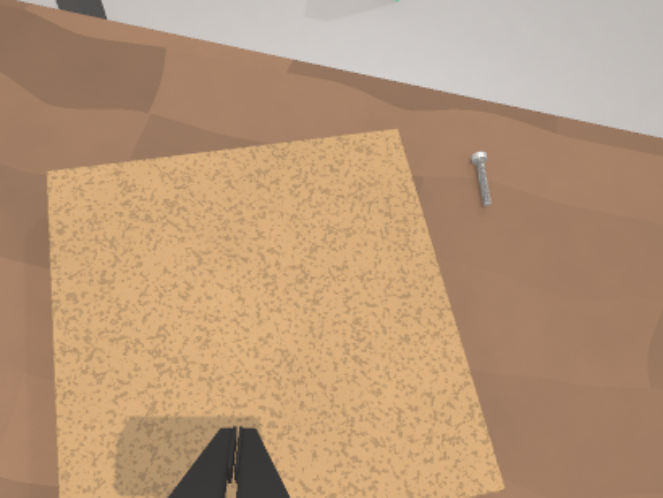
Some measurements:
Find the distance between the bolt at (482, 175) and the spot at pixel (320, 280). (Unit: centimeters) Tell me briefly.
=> Approximately 13.9 cm.
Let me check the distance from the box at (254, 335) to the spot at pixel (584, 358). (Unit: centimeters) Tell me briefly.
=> roughly 19.7 cm
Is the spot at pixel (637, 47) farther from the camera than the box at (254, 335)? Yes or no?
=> yes
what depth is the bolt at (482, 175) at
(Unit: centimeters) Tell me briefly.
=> Depth: 34.2 cm.
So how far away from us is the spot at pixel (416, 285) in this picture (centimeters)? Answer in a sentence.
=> The camera is 28.1 cm from the spot at pixel (416, 285).
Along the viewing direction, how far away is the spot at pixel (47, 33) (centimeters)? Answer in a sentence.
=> The camera is 33.7 cm from the spot at pixel (47, 33).
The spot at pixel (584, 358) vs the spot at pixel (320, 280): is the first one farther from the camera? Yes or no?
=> yes
